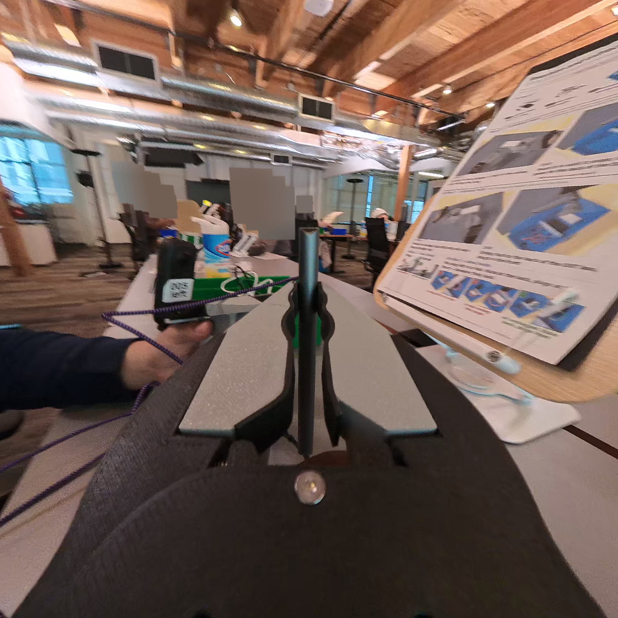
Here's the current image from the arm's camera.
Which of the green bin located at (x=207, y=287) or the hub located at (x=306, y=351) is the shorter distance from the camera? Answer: The hub is the nearer one.
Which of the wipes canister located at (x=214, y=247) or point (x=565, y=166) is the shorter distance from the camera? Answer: Point (x=565, y=166) is the nearer one.
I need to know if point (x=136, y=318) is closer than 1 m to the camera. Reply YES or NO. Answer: YES
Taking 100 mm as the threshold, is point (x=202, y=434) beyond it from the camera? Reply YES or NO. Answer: NO
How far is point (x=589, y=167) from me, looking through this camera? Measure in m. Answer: 0.280 m or so.
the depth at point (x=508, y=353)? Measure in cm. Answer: I'd say 26.7 cm.
